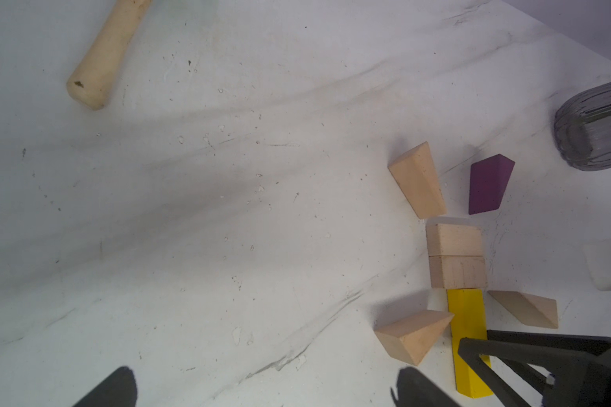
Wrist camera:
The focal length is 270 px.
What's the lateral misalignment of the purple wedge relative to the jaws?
0.232 meters to the right.
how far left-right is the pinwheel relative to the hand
0.181 meters to the right.
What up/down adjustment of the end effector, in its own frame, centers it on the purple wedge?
0.006 meters up.
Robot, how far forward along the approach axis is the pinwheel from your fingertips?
Roughly 0.154 meters.
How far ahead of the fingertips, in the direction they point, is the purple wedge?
Roughly 0.207 meters.
